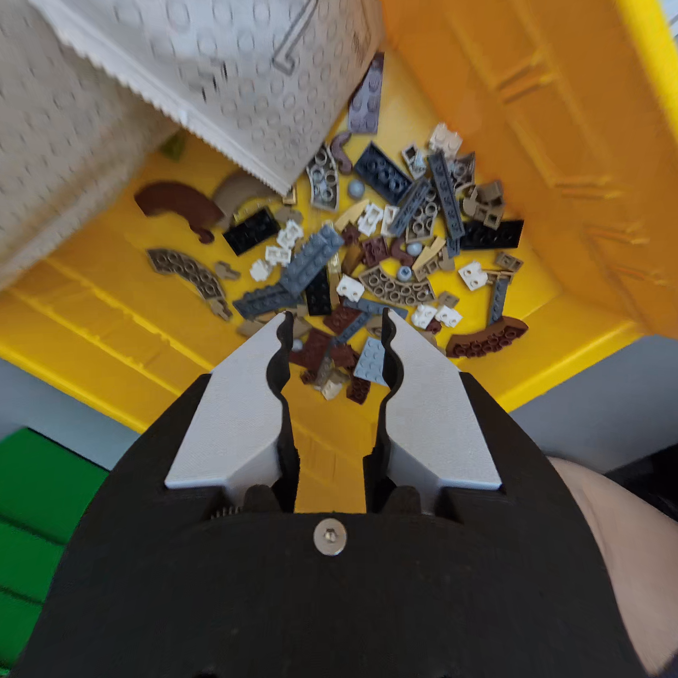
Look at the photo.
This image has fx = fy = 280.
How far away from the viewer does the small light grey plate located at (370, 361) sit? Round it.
9 in

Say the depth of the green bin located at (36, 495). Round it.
7 in

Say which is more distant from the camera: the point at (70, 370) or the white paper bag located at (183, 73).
the point at (70, 370)

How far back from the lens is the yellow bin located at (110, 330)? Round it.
6 in

